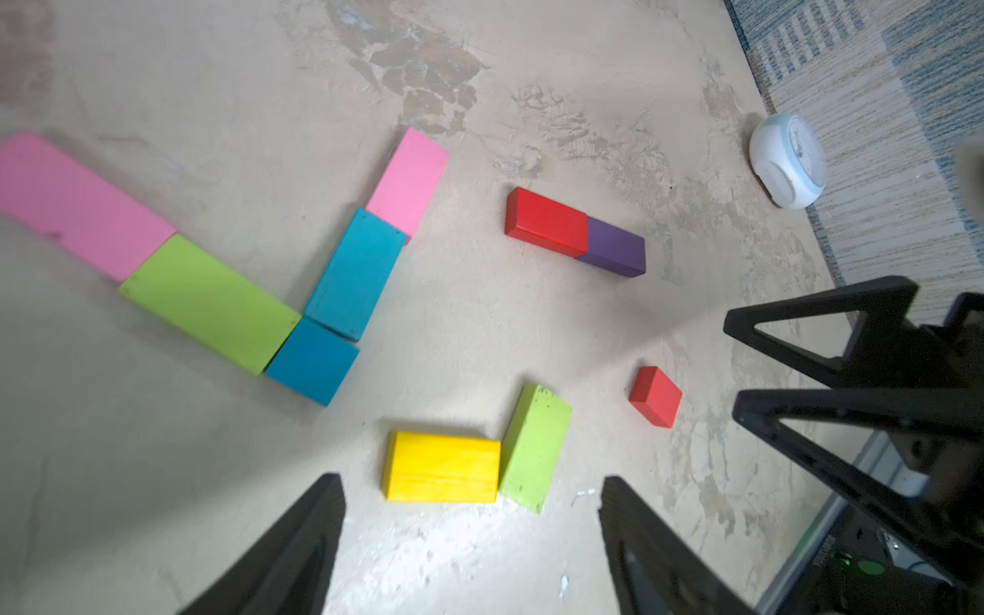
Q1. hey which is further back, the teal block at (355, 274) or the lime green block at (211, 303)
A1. It would be the teal block.

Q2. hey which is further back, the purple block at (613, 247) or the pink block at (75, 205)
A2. It would be the purple block.

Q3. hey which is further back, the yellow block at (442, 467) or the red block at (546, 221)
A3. It would be the red block.

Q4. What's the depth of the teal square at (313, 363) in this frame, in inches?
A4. Maybe 6.1 inches.

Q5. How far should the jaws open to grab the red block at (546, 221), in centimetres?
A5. Somewhere near 3.2 centimetres.

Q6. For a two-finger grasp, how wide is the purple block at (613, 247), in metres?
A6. Looks like 0.033 metres.

